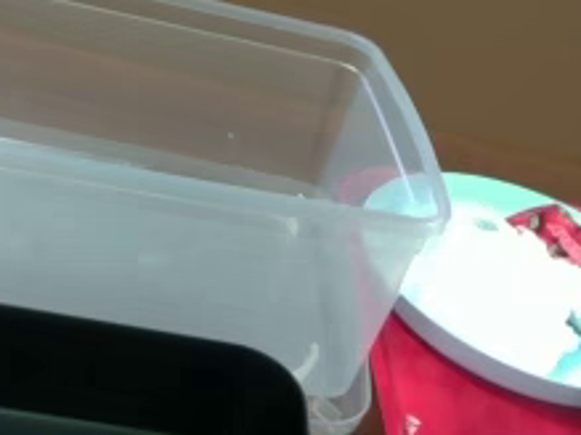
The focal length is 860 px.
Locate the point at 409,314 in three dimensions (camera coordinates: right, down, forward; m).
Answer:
(0.057, 0.046, 0.413)

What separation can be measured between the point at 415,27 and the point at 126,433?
0.39 metres

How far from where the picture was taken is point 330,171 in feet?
1.55

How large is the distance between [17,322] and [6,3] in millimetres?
192

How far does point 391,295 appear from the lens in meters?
0.32

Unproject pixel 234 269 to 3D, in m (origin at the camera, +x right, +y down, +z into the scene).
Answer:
(-0.020, 0.018, 0.306)

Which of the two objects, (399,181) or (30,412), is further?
(399,181)

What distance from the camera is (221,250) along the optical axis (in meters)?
0.30

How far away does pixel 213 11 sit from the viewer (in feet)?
1.42

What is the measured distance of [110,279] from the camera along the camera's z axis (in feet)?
1.00

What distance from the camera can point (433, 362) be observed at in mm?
403

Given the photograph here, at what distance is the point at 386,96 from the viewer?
1.308 feet

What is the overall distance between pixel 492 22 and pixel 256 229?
0.38 m

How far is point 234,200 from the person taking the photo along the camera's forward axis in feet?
0.94

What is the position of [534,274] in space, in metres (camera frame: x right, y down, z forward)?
(0.132, 0.031, 0.466)

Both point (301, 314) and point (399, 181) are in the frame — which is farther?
point (399, 181)

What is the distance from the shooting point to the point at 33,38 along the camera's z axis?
0.44 meters

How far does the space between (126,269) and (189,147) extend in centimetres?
18.7

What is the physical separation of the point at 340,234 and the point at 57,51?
21.6 cm

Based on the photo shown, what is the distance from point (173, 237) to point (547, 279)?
246 millimetres
